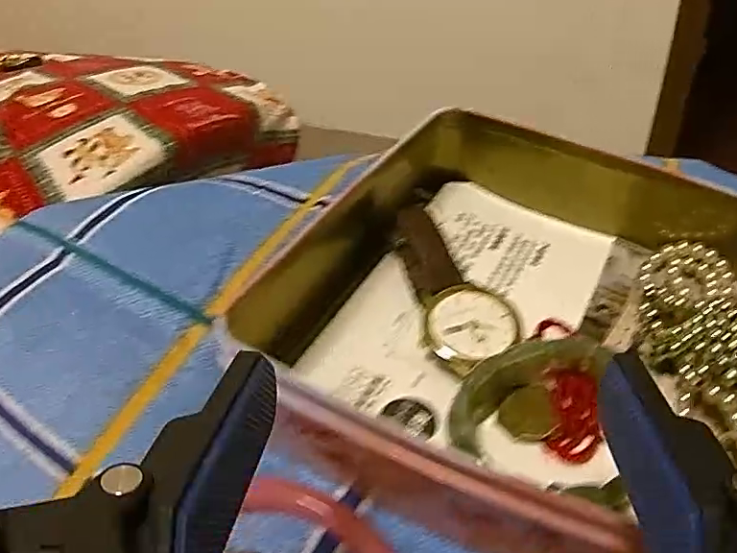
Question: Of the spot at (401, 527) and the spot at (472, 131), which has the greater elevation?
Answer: The spot at (472, 131).

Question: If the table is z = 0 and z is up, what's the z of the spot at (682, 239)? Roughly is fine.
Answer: 16mm.

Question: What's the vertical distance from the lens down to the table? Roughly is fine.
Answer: 165mm.

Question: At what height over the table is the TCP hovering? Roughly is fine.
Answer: 57mm.

